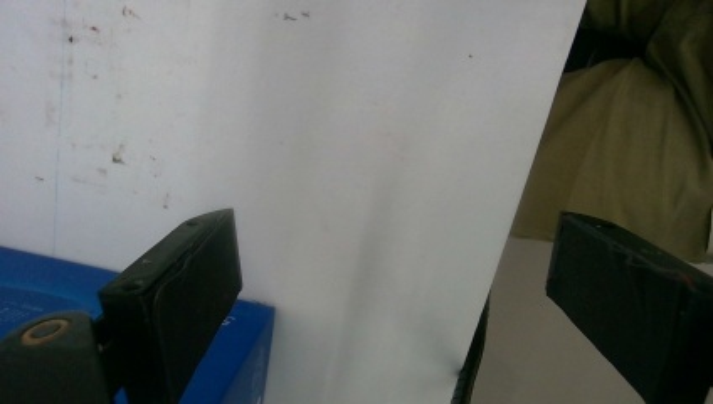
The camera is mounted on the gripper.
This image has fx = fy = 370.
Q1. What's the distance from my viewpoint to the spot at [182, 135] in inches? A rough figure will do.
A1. 9

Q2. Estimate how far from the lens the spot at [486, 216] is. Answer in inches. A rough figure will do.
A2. 9

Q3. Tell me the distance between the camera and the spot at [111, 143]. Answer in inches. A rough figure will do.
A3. 9

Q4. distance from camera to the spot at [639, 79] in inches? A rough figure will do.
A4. 12

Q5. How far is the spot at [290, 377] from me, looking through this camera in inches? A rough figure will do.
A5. 10

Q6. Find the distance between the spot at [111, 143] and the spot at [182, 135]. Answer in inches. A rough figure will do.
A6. 2

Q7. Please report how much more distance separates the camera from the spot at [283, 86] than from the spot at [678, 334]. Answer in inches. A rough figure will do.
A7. 6

